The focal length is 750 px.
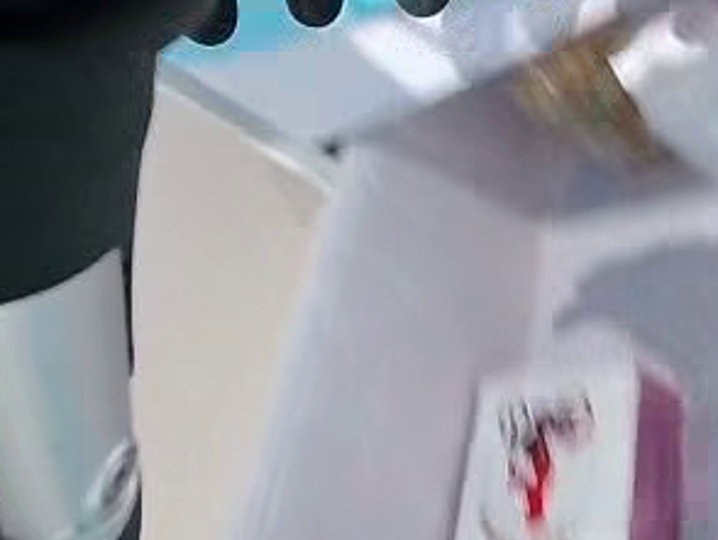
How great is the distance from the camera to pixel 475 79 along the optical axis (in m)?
0.252

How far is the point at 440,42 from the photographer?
235mm

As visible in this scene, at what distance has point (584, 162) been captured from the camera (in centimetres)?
29.2

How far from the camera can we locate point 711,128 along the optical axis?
0.222 metres

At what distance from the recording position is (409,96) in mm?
271
